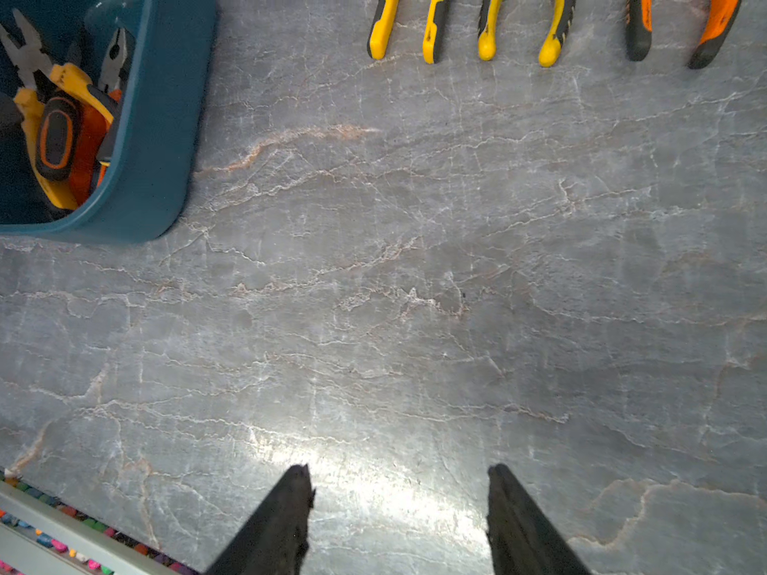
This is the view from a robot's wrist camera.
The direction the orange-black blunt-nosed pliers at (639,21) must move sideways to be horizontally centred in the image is left.
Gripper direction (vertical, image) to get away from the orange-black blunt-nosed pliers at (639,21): down.
